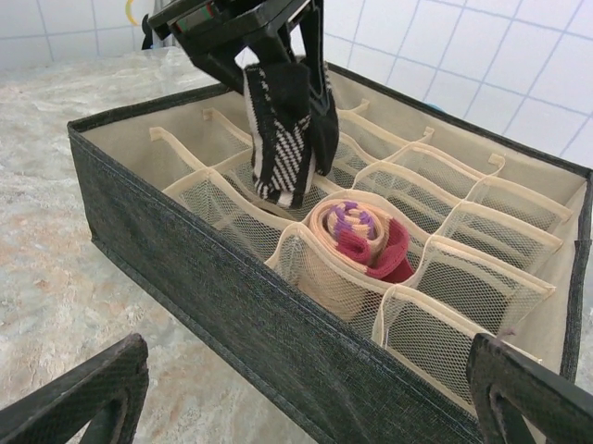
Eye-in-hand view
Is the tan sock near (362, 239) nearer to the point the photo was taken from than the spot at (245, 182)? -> Yes
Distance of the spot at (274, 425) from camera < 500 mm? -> Yes
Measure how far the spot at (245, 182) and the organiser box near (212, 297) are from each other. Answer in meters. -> 0.112 m
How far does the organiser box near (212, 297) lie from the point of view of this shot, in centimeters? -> 21.8 cm
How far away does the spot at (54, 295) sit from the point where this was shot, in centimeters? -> 25.6 cm
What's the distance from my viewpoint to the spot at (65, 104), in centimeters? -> 47.3 cm
